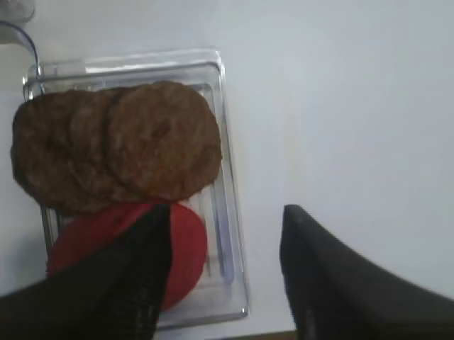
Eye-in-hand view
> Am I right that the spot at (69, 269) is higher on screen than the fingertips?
No.
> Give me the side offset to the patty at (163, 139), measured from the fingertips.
That's 4.5 cm to the left.
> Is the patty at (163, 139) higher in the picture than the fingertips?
Yes.
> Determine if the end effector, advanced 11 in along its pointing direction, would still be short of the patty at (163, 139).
no
